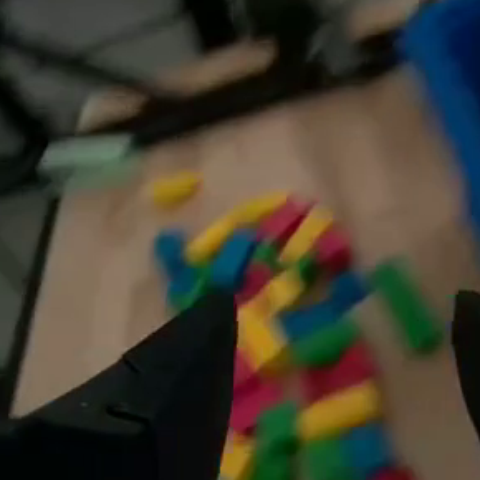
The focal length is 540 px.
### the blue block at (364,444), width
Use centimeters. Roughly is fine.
3cm

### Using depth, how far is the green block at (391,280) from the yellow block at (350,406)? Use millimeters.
125mm

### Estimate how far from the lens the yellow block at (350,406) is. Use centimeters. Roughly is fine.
40cm

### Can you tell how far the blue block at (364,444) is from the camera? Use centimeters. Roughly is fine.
37cm

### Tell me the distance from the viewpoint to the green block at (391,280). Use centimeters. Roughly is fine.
48cm

